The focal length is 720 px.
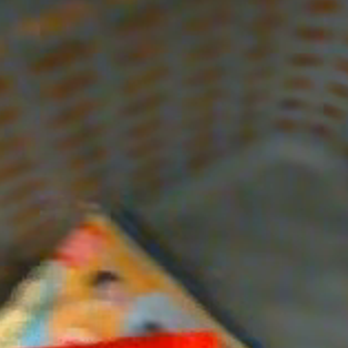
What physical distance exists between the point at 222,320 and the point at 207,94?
0.471 ft

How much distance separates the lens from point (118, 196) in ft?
1.450

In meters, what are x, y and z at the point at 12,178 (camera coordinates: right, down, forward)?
(-0.073, 0.002, 0.361)

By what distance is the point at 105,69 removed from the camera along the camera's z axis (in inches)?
12.96

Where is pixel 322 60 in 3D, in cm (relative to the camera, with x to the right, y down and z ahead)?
(8.8, -6.7, 41.8)

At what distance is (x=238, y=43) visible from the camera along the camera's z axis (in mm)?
369

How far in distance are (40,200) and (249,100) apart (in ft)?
0.436

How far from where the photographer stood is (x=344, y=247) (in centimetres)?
47.1

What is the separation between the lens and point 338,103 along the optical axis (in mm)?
453

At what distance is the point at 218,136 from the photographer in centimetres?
45.1

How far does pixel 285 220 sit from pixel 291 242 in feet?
0.053

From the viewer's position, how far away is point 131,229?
0.446 m

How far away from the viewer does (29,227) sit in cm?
41.1

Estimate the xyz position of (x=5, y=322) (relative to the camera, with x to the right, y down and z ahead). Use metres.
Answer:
(-0.087, 0.079, 0.411)

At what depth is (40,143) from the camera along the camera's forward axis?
1.150 feet
